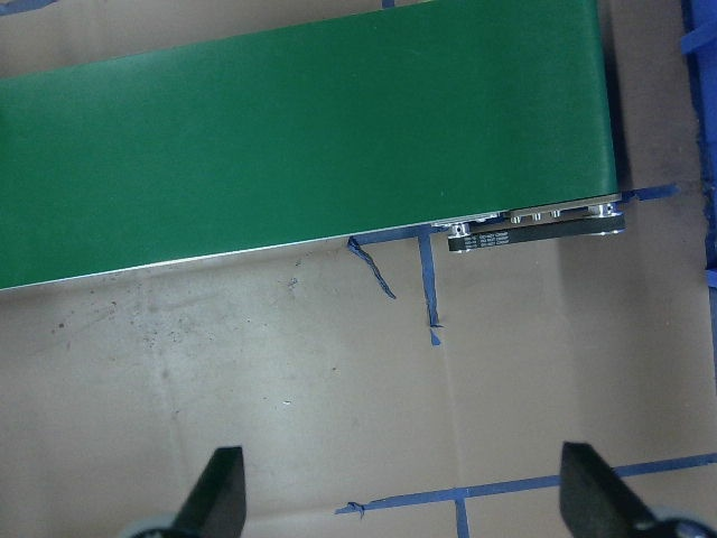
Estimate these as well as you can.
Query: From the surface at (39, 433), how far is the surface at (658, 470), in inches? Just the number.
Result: 22.2
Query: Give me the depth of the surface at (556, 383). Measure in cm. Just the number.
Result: 45.4
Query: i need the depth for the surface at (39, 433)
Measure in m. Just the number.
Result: 0.476
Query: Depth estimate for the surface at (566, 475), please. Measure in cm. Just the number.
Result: 14.2
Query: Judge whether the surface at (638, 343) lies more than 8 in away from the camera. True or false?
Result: True.
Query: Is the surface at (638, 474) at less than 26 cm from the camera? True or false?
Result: False.
